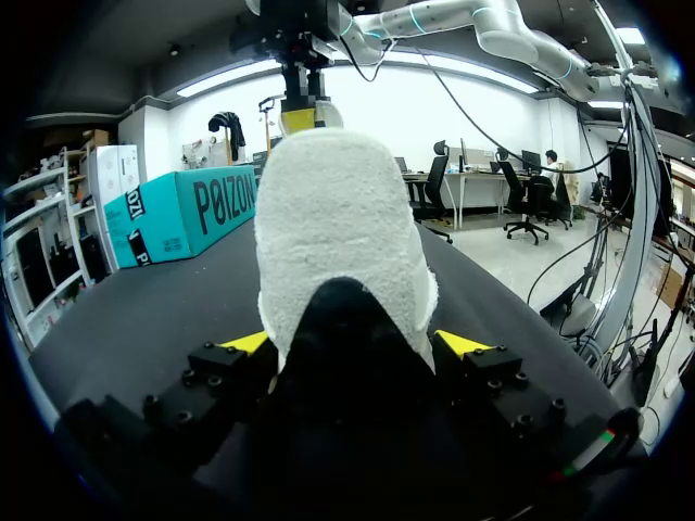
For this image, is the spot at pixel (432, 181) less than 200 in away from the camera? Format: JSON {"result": true}
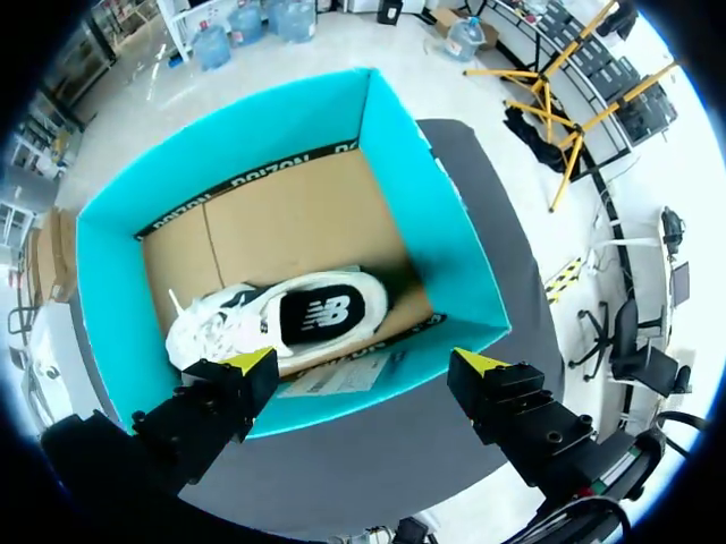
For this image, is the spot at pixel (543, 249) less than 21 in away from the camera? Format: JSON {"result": false}
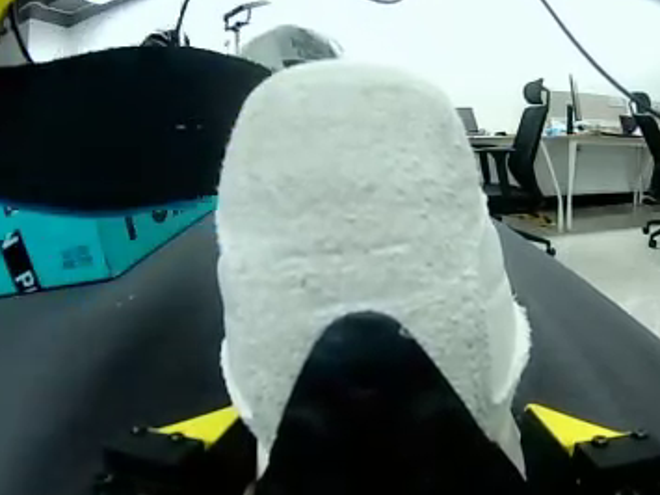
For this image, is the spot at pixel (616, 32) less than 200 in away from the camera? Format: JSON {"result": true}
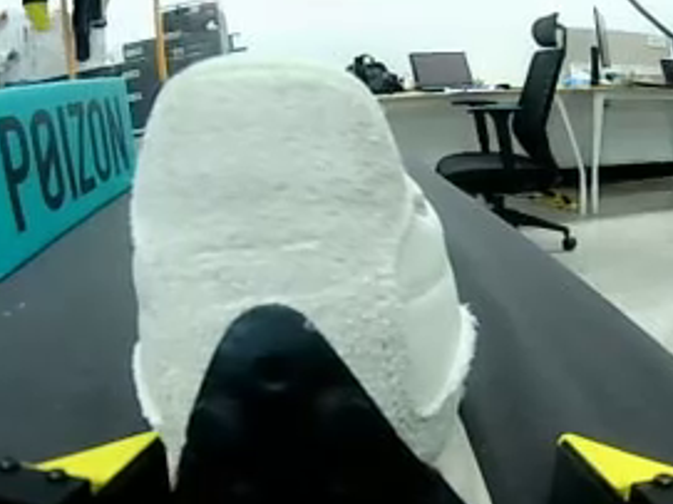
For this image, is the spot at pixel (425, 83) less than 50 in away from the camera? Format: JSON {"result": false}
